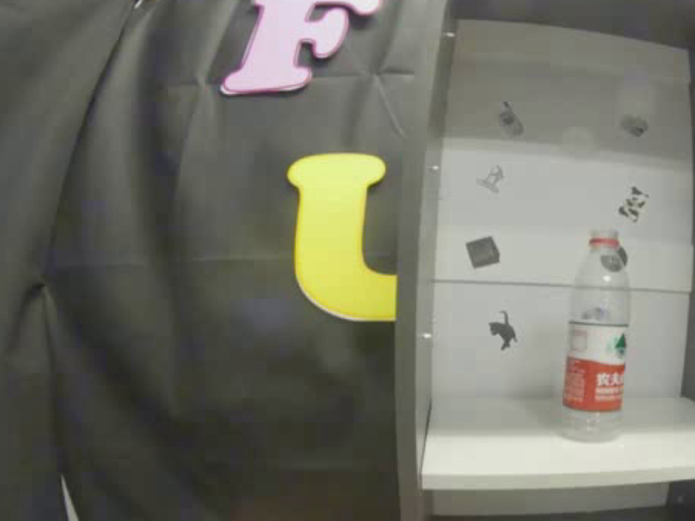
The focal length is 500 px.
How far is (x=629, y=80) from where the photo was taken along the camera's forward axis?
0.633 meters

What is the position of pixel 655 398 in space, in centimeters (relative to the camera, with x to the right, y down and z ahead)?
(41.8, 21.1, 55.3)

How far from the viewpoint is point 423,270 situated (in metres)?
0.389

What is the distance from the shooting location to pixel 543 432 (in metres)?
0.456

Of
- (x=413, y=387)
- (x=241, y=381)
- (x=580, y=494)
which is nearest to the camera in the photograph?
(x=413, y=387)

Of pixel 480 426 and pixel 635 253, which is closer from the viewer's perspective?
pixel 480 426

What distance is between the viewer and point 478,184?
66.7 cm

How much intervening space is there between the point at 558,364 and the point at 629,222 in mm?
257

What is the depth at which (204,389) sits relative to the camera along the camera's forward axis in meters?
0.856

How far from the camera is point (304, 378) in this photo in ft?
2.682

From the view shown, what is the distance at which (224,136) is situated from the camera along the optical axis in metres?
0.931

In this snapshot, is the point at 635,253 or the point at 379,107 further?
the point at 379,107

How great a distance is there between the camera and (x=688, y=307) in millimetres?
581

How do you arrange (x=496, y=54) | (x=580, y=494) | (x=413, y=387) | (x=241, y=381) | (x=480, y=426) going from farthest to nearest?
1. (x=241, y=381)
2. (x=496, y=54)
3. (x=580, y=494)
4. (x=480, y=426)
5. (x=413, y=387)

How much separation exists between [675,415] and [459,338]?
12.32 inches

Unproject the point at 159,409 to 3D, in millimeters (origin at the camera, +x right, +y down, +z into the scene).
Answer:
(-385, 293, 874)

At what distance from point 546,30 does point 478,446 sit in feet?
2.278

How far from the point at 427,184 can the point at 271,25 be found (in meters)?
0.803

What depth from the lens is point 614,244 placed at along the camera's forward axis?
451mm

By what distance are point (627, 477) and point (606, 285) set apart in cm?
21.4

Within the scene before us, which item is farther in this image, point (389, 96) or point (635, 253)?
point (389, 96)

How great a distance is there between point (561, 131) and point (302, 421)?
67.3 cm

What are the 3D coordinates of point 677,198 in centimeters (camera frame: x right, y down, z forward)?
(46.8, -12.6, 60.2)
